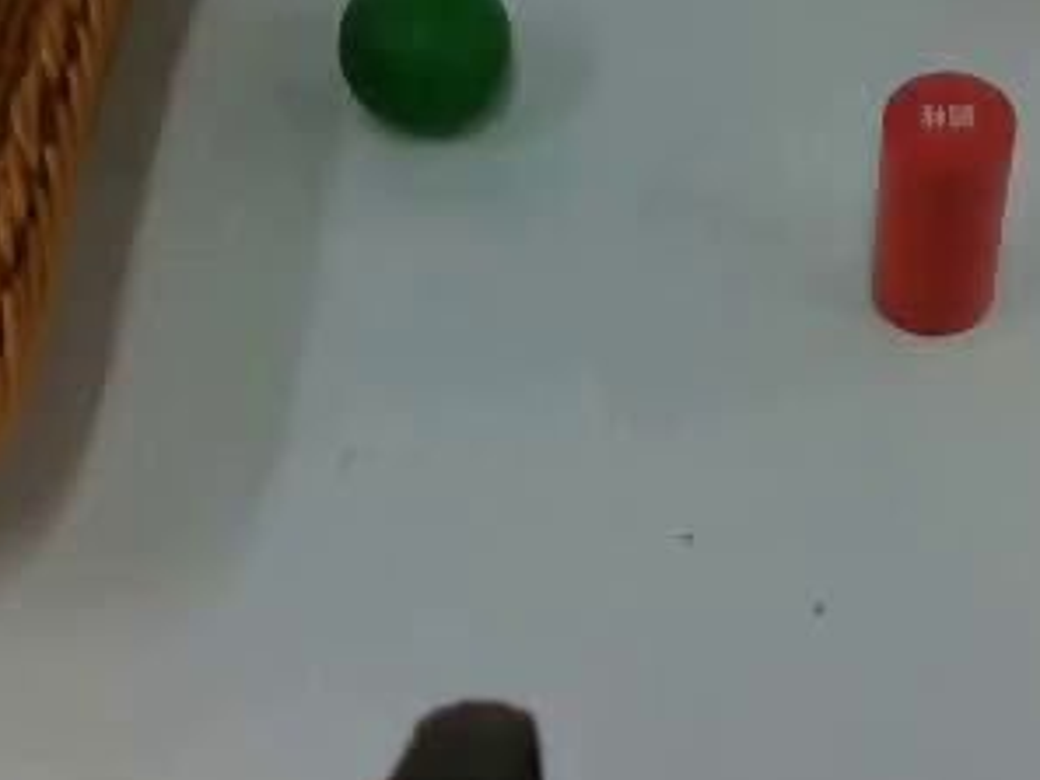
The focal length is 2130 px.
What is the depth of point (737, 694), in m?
0.43
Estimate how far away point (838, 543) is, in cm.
45.5
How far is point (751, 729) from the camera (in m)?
0.43
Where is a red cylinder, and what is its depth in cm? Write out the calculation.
Location: (943, 204)
Edges: (872, 197), (1008, 211)
Apparent size = √((1008 − 872)² + (211 − 197)²) = 137 px
Actual size ≈ 3.0 cm
Depth = focal length × actual size / apparent size = 2130 × 3.0 / 137 = 46.6 cm
